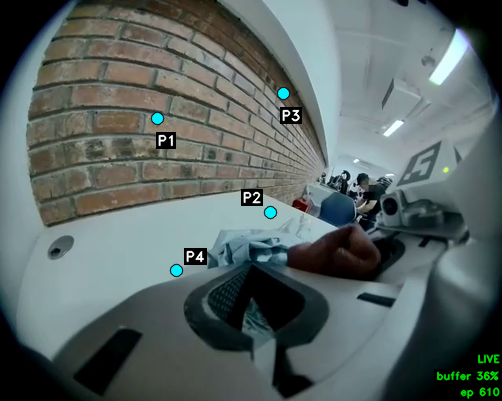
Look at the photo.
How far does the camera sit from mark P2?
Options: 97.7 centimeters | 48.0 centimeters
48.0 centimeters
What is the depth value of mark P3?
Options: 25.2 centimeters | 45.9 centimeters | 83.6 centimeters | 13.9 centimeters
45.9 centimeters
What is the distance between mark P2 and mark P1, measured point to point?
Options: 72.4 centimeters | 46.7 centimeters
46.7 centimeters
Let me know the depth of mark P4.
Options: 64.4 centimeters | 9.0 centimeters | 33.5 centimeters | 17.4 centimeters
17.4 centimeters
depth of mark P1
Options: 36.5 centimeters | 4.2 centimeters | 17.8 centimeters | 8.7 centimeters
17.8 centimeters
